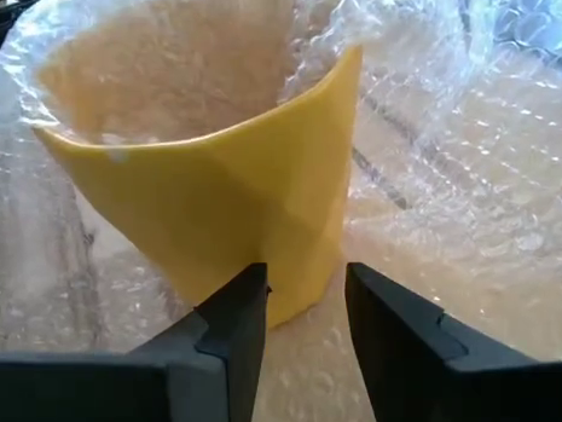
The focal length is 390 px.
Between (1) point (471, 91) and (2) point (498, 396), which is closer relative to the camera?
(2) point (498, 396)

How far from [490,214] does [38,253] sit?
0.719 ft

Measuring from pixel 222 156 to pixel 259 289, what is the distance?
0.101ft

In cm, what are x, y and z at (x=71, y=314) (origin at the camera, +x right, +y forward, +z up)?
(-9.2, 16.9, -4.6)

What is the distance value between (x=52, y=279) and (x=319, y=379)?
0.134 m

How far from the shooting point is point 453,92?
23.9 centimetres

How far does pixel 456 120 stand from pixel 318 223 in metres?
0.149

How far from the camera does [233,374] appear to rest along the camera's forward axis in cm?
6.4

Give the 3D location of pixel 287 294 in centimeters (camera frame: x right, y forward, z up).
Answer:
(0.2, 13.1, -2.8)

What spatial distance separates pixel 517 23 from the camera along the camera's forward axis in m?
0.275

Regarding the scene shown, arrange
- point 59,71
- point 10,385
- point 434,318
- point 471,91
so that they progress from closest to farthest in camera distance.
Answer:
point 10,385
point 434,318
point 59,71
point 471,91

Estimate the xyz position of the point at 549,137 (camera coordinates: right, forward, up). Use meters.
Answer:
(0.138, 0.203, 0.038)

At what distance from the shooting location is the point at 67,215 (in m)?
0.212

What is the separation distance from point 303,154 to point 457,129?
0.526 feet

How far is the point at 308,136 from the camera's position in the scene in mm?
85

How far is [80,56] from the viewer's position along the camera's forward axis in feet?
0.389

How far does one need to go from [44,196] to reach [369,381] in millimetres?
216

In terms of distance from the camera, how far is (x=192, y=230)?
0.312 feet

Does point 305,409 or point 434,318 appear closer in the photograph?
point 434,318

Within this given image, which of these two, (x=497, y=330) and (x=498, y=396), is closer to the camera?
(x=498, y=396)

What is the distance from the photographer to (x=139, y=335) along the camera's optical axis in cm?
15.9

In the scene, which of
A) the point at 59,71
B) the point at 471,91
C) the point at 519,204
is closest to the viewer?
the point at 59,71

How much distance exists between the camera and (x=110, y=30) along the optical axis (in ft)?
0.408
